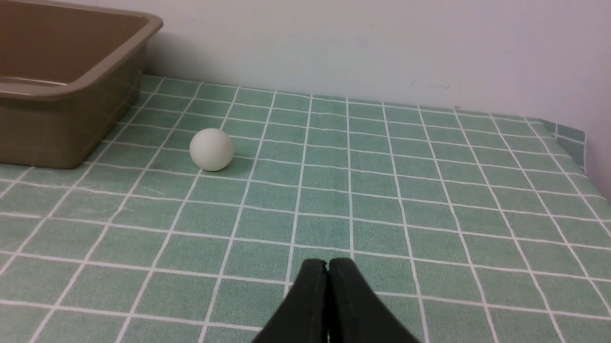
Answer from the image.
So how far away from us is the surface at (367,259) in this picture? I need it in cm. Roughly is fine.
34 cm

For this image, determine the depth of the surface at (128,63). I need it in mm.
445 mm

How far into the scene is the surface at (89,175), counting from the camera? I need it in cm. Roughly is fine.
39 cm

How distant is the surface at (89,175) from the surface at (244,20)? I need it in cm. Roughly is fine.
27 cm

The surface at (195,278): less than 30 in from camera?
yes

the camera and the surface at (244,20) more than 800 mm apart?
no

